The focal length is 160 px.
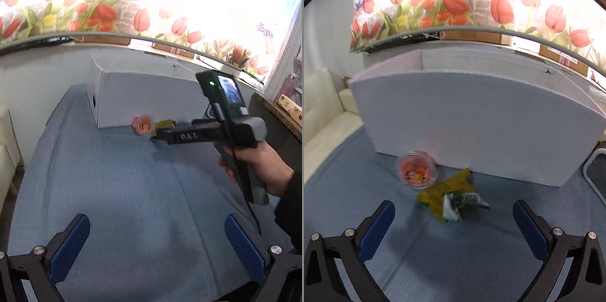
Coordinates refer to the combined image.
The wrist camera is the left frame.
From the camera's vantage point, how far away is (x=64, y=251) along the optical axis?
2.58 inches

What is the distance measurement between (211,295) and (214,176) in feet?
0.696

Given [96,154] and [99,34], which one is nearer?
[96,154]

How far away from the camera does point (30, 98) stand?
0.550 m

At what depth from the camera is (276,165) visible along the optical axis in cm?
16.6

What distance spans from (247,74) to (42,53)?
964 millimetres

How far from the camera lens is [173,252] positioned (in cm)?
16.9

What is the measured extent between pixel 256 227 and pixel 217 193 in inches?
3.90

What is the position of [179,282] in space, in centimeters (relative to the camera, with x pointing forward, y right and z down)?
(14.0, 3.1, 14.8)

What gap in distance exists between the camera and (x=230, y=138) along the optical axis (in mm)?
193

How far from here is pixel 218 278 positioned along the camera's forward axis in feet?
0.482

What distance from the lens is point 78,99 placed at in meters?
0.398

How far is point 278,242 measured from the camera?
0.197 m

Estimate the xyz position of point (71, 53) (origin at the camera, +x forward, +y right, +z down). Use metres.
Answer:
(0.492, -0.305, -0.377)

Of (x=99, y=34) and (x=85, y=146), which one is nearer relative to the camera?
(x=85, y=146)

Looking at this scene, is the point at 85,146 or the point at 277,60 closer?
the point at 85,146

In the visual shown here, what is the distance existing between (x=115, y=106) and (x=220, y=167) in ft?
0.804
